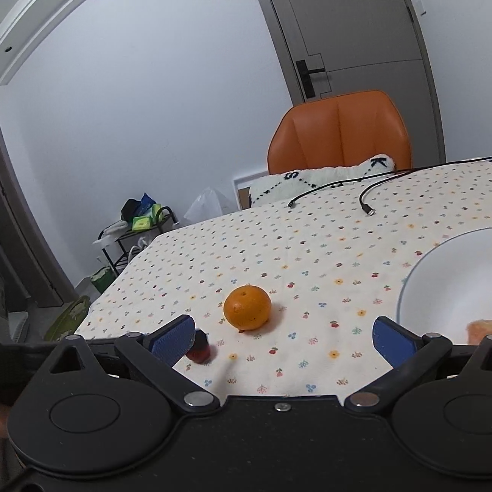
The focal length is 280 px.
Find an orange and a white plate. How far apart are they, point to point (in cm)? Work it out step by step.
Orange: at (248, 304), depth ≈ 24.3 cm
White plate: at (458, 284), depth ≈ 20.2 cm
Gap across the image ≈ 17.7 cm
Depth gap = 24.3 - 20.2 = 4.1 cm
Total distance = √(gap across the image² + depth gap²) = √(17.7² + 4.1²) = 18.2 cm
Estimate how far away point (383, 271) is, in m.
0.273
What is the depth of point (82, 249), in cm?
218.4
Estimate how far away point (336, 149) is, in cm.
88.2
